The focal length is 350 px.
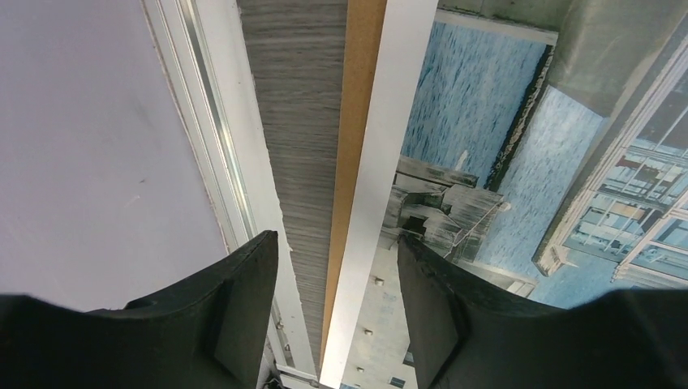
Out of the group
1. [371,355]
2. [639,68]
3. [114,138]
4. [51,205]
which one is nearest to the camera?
[639,68]

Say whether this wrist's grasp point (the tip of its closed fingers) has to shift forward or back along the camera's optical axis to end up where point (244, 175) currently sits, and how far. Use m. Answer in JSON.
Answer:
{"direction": "forward", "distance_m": 0.042}

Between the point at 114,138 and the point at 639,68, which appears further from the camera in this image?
the point at 114,138

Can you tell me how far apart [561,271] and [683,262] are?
35 mm

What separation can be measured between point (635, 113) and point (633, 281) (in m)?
0.065

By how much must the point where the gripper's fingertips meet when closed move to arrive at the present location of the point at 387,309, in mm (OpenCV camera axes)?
(25, 39, 28)

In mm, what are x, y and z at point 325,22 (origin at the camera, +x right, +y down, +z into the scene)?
(-6, -56, 111)

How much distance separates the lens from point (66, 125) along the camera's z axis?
0.159 m

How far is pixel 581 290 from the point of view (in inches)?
5.27

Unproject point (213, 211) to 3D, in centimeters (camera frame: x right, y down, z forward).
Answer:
(-9.8, 1.1, 26.3)

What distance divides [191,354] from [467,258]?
11.2 cm

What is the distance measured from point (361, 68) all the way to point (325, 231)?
80mm

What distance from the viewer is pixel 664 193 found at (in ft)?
0.343

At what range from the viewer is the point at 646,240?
0.115 meters

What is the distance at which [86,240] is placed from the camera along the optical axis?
17.7cm

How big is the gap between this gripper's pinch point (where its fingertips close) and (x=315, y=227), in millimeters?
21

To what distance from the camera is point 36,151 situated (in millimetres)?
149

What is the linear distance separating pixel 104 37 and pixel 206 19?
6.7 cm

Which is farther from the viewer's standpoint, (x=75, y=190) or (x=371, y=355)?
(x=371, y=355)

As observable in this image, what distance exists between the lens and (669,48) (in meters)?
0.086

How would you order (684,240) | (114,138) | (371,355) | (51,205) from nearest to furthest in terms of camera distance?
(684,240) < (51,205) < (114,138) < (371,355)

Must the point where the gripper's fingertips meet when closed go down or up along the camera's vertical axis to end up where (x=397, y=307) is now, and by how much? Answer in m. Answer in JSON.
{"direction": "down", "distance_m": 0.037}

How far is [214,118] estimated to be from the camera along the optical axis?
181mm

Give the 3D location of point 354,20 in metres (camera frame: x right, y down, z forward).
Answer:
(0.003, -0.053, 0.105)

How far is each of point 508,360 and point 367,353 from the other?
16.8 cm

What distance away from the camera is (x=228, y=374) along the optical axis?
84mm
